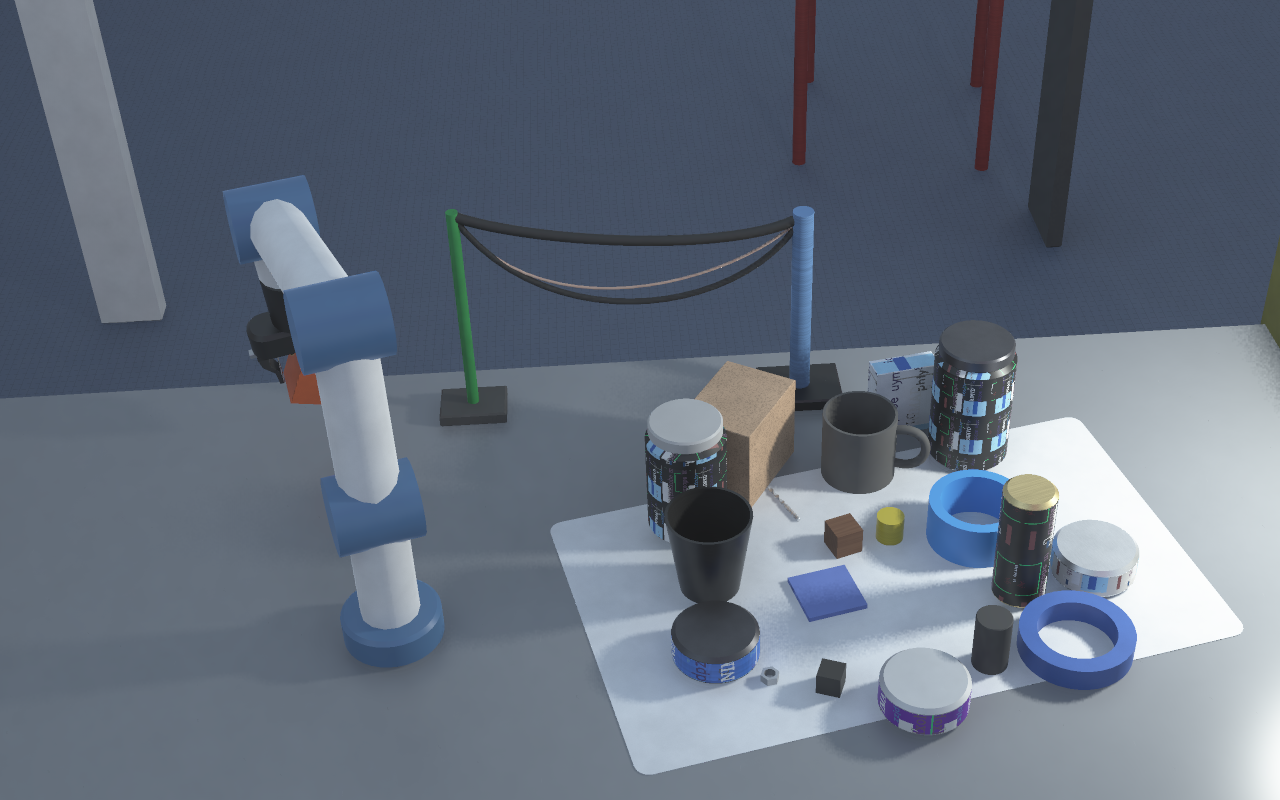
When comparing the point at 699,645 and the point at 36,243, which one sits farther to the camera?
the point at 36,243

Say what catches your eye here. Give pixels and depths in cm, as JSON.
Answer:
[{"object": "mug", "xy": [868, 453], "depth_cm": 182.6}, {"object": "can", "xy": [715, 642], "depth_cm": 164.0}]

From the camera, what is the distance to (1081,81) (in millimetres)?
3143

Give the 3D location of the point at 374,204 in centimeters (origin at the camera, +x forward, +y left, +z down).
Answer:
(358.3, 55.0, -40.5)

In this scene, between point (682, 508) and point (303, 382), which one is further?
point (303, 382)

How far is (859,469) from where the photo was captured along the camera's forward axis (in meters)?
1.838

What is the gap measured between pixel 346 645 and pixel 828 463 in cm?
54.5

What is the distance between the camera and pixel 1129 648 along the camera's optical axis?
162.9cm

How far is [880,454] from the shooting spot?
183.2 centimetres

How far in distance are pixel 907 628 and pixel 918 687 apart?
117mm

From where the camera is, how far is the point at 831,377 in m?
2.005

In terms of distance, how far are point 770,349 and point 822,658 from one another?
1525 millimetres

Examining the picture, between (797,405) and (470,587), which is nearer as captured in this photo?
(470,587)

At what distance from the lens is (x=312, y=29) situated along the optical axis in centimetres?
427.7

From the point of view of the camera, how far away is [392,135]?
3821 millimetres

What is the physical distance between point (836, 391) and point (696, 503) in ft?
1.043

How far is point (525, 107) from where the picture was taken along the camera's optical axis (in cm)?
390.5

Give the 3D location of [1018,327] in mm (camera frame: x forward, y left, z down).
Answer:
(3147, -688, -132)
